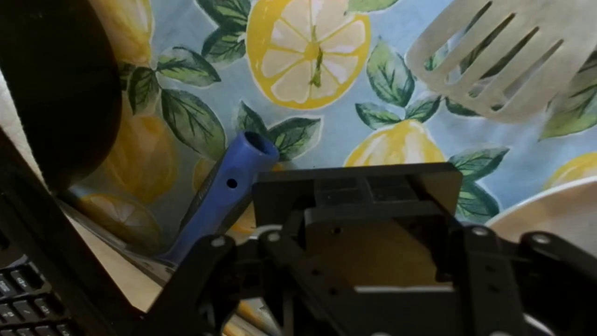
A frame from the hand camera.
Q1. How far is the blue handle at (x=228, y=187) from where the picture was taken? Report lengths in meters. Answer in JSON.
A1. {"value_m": 0.229}

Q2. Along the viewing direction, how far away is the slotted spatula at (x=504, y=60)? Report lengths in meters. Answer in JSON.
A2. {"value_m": 0.196}

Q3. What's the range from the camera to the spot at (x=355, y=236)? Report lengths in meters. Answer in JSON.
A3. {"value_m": 0.133}

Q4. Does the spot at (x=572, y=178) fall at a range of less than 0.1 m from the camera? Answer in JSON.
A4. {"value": false}

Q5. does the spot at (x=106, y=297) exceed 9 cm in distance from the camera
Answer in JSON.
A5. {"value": true}

